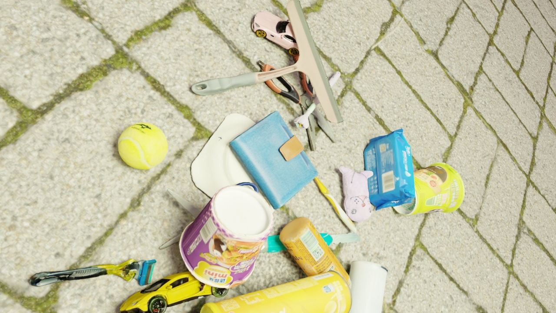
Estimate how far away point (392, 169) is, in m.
0.779
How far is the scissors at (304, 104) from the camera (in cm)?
77.9
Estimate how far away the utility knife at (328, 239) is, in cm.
70.5
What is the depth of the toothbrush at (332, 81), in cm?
78.2
